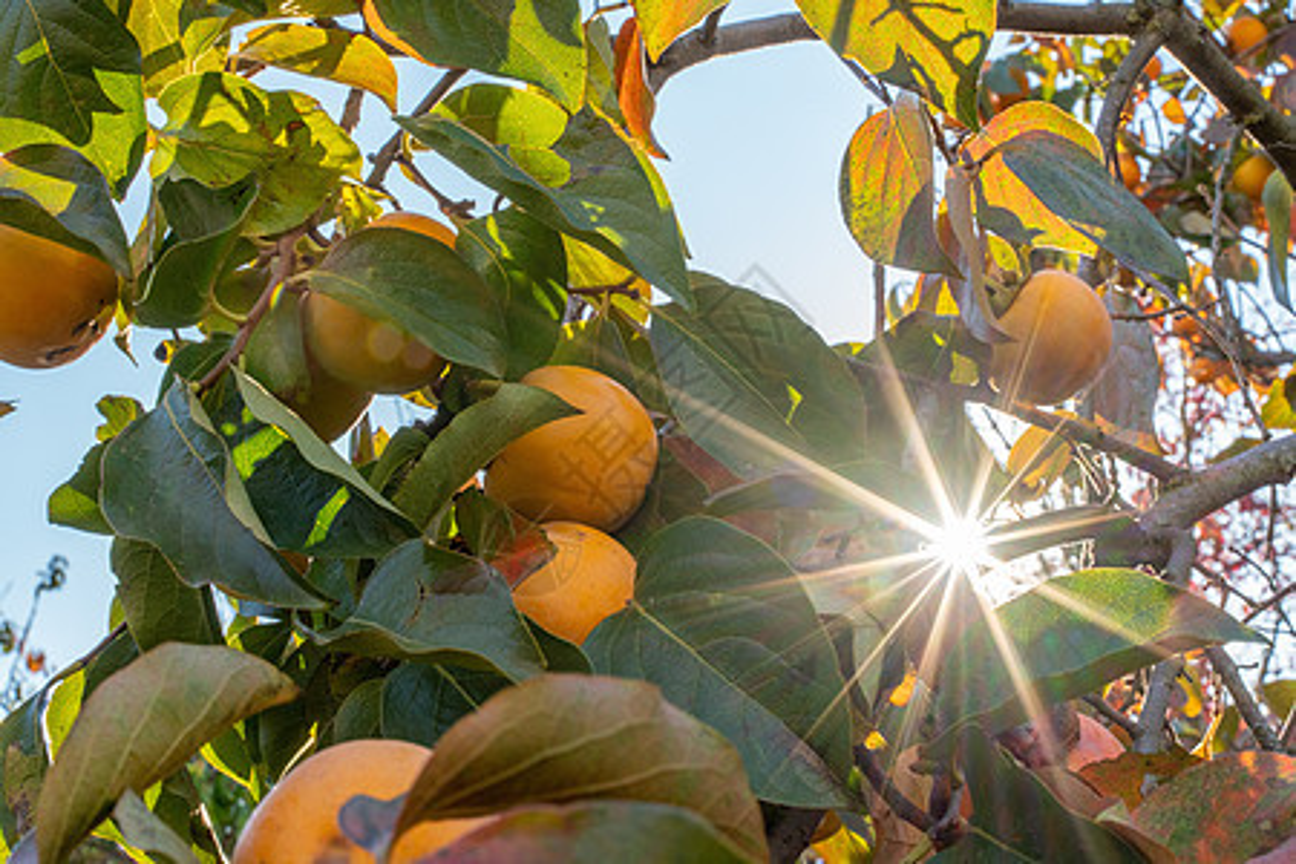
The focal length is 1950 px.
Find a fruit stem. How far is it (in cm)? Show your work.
Location: (260, 306)
Opposite edges: (200, 393), (303, 226)
Size in the image = sqrt((303 - 200)**2 + (393 - 226)**2) = 196 px
True size ~ 7.7 cm
Distance = focal length * true size / size in the image = 1950 * 7.7 / 196 = 76.6 cm
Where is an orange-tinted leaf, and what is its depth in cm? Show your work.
Location: (894, 188)
Opposite edges: (885, 110), (900, 266)
Size in the image = sqrt((900 - 885)**2 + (266 - 110)**2) = 157 px
True size ~ 7.0 cm
Distance = focal length * true size / size in the image = 1950 * 7.0 / 157 = 86.9 cm
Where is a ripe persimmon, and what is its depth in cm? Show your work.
Location: (370, 335)
Opposite edges: (352, 384), (416, 214)
Size in the image = sqrt((416 - 352)**2 + (384 - 214)**2) = 182 px
True size ~ 6.9 cm
Distance = focal length * true size / size in the image = 1950 * 6.9 / 182 = 73.9 cm
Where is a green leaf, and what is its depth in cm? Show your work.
Location: (1072, 643)
Opposite edges: (940, 684), (1213, 606)
Size in the image = sqrt((1213 - 940)**2 + (684 - 606)**2) = 284 px
True size ~ 9.3 cm
Distance = focal length * true size / size in the image = 1950 * 9.3 / 284 = 63.9 cm
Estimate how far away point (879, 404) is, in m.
0.88
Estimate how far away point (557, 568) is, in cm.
72.0
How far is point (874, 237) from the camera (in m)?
0.88
